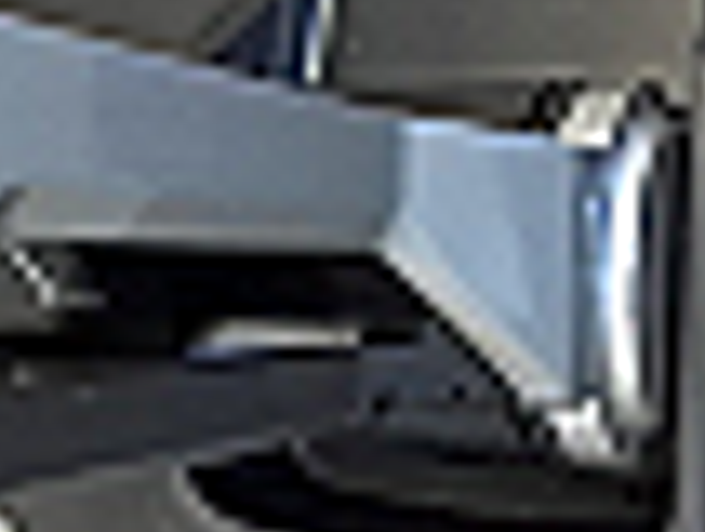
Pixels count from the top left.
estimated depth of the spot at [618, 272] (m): 0.334
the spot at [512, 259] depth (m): 0.313
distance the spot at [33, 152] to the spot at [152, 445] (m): 0.070
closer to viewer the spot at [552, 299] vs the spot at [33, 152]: spot at [33, 152]
